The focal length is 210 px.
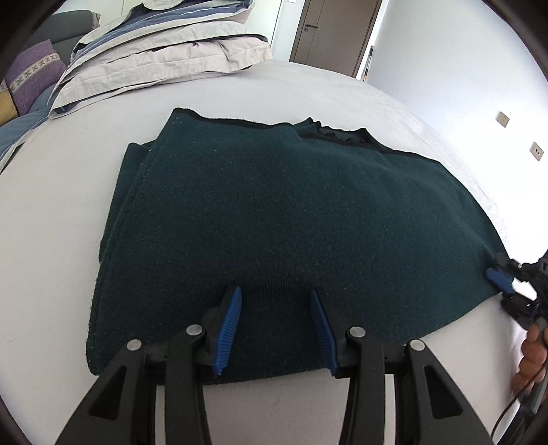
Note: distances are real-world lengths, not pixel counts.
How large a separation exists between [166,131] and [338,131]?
0.236 metres

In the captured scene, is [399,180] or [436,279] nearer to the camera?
[436,279]

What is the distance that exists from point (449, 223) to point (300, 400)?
0.807ft

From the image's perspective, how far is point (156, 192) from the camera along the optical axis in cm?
14.6

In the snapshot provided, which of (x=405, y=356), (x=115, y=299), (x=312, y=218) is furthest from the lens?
(x=312, y=218)

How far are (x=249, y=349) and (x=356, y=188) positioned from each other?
6.38 inches

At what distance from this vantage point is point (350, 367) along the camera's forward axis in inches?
2.47

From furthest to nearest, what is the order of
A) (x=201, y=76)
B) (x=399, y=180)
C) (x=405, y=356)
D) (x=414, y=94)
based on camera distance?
(x=414, y=94), (x=201, y=76), (x=399, y=180), (x=405, y=356)

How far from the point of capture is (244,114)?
28.6cm

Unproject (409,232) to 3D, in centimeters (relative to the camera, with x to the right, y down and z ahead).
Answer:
(13.1, -0.2, 17.2)

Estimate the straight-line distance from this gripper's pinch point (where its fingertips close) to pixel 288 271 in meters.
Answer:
0.015

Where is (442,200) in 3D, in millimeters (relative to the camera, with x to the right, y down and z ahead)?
(224, -44, 208)

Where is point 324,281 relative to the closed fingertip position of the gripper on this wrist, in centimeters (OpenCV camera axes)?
(3.3, -0.4, 0.1)

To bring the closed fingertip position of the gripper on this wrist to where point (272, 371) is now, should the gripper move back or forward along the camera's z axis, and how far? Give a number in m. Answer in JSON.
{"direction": "back", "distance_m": 0.034}

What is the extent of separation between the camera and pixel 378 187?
194 mm

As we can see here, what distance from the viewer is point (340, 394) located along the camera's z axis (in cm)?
9.2

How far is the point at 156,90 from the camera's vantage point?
1.150ft

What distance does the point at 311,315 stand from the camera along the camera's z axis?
4.52 inches

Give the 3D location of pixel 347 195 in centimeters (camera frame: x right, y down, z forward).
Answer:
(6.5, -3.4, 17.5)

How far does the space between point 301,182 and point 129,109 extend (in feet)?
1.233

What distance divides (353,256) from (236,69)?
56.5 cm

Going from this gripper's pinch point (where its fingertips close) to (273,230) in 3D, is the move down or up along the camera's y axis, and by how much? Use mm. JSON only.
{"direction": "up", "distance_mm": 37}

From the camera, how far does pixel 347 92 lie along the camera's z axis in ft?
1.808

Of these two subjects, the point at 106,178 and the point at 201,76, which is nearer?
the point at 106,178

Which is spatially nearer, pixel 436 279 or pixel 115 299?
pixel 115 299

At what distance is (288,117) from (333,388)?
0.350 meters

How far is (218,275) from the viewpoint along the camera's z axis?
4.79 inches
